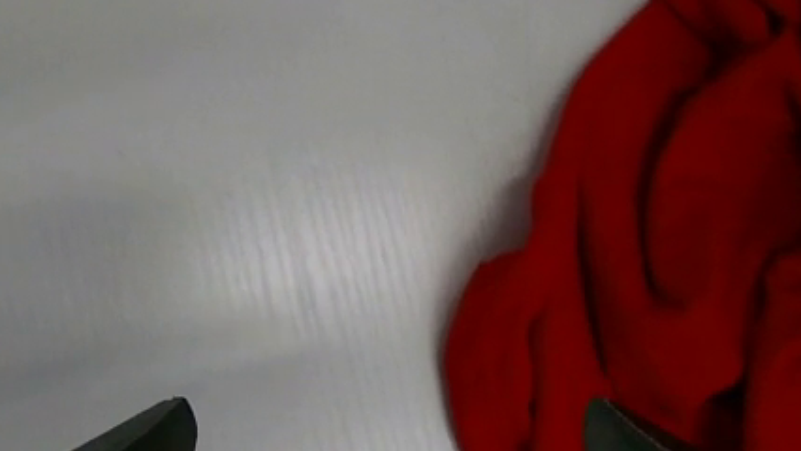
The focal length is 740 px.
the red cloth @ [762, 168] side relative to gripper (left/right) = right
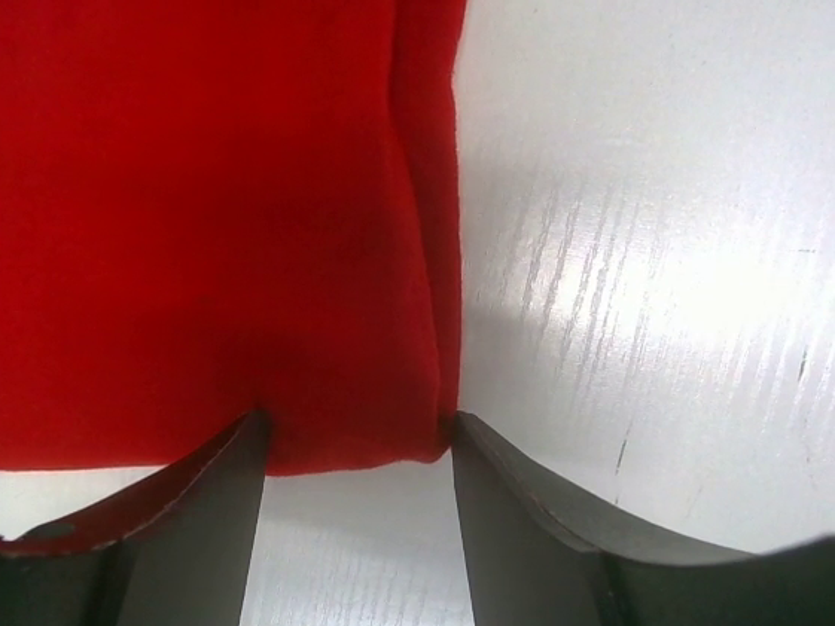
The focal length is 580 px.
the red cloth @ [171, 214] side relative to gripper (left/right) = left
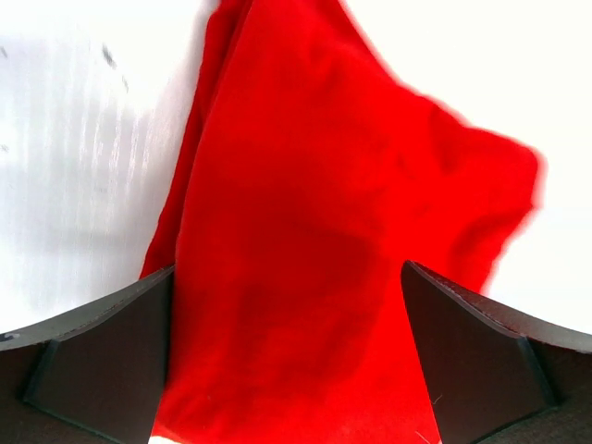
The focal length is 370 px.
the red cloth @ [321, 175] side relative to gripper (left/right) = right
